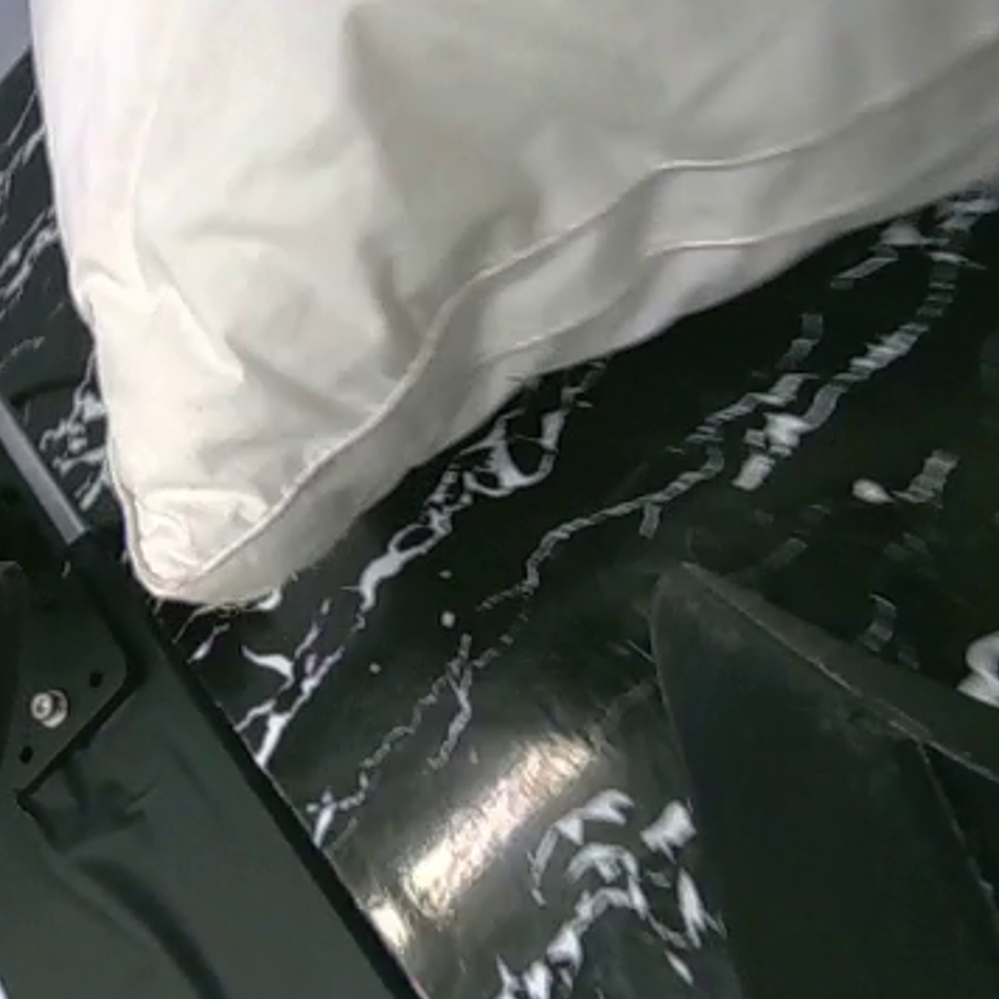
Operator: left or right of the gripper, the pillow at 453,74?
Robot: Right
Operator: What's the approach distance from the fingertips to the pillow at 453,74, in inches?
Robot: 5.0 in
